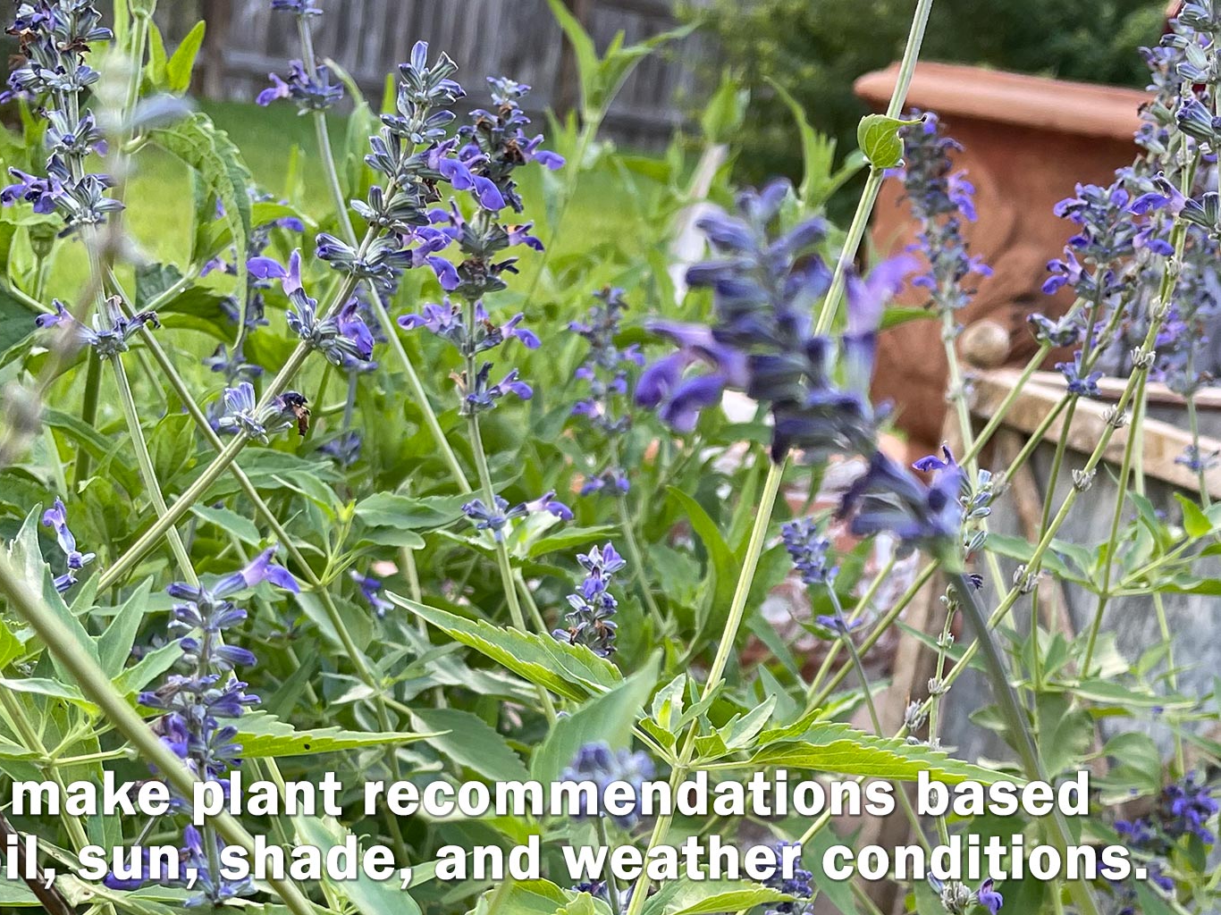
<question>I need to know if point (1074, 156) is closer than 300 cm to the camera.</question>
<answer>yes</answer>
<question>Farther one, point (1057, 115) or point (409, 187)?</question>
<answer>That would be point (1057, 115).</answer>
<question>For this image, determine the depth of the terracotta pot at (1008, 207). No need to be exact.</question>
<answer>That's 178 cm.</answer>
